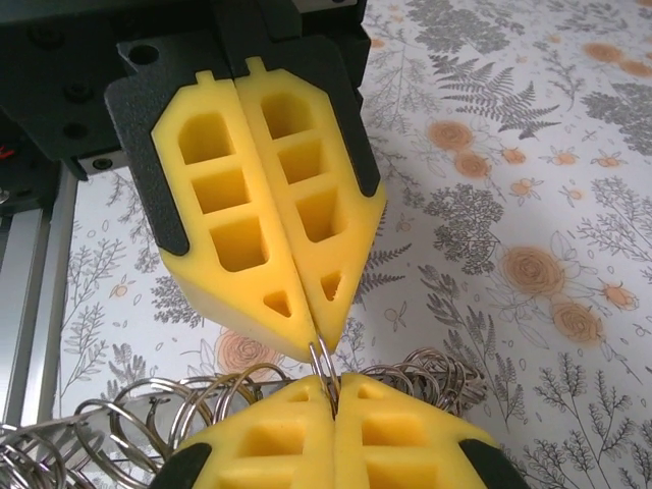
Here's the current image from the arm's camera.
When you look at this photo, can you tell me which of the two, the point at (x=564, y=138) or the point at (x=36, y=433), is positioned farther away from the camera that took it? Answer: point at (x=564, y=138)
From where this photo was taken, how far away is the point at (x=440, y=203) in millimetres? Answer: 309
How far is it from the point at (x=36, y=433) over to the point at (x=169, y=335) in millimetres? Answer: 79
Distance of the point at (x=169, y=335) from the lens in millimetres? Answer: 248
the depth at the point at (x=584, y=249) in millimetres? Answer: 281
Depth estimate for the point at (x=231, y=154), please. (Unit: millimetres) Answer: 87
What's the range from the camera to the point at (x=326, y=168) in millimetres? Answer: 93
